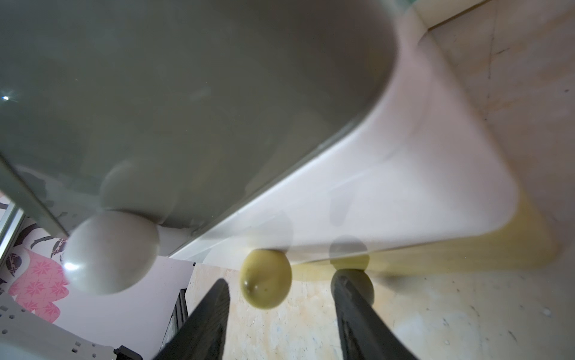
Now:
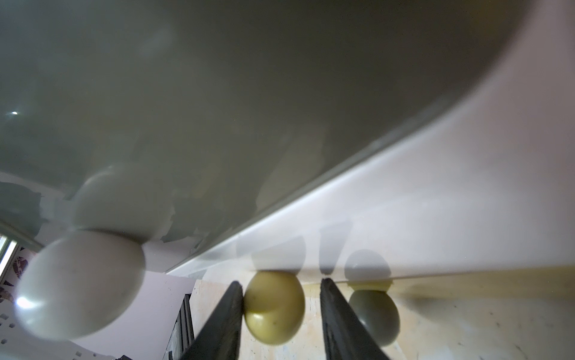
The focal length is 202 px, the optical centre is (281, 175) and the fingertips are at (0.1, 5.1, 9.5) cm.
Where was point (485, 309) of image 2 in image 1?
[448, 279]
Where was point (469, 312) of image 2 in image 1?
[436, 282]
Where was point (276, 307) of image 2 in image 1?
[267, 278]
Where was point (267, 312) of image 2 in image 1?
[260, 281]
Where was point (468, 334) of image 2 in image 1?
[435, 300]
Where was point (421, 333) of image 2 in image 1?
[397, 304]
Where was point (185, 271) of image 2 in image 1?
[188, 253]
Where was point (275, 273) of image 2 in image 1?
[267, 250]
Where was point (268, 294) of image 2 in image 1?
[260, 267]
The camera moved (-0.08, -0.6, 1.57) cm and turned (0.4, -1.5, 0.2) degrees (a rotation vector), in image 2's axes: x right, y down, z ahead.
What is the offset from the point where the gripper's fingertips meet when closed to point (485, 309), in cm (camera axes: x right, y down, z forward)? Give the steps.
Match in image 1: (448, 279)
Lens distortion: small
With the camera's turn undone = (448, 279) rotated by (-0.4, 1.5, -0.2) degrees = (458, 283)
Shift in x = 458 - 485 = -27 px
Pixels from centre = 458 - 281 = 177 px
Depth = (focal length * move right - pixels from centre * move ahead) / shift = (202 * (-0.08) - 177 * 1.57) / (-27) = (-16.16 - 277.89) / (-27) = -294.05 / (-27) = 10.9 cm
Right of the camera ≈ 11.0 cm
Down from the camera ≈ 6.8 cm
From the fingertips = (right, down, depth) - fingertips = (11.0, 6.8, 10.9) - (0.1, 5.1, 9.5) = (10.9, 1.7, 1.4) cm
Would closing now pinch that exact spot? no
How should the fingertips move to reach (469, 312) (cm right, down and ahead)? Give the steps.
Match in image 1: (436, 282)
Lens distortion: small
With the camera's turn undone = (436, 282) rotated by (-0.4, 1.5, -0.2) degrees = (446, 286)
Shift in y = 286 - 312 = -26 px
Pixels from centre = 286 - 175 = 111 px
Depth = (focal length * move down - pixels from centre * move ahead) / shift = (202 * (-0.6) - 111 * 1.57) / (-26) = (-121.2 - 174.27) / (-26) = -295.47 / (-26) = 11.4 cm
Right of the camera ≈ 10.6 cm
Down from the camera ≈ 7.3 cm
From the fingertips = (right, down, depth) - fingertips = (10.6, 7.3, 11.4) - (0.1, 5.1, 9.5) = (10.5, 2.2, 1.9) cm
Would closing now pinch that exact spot? no
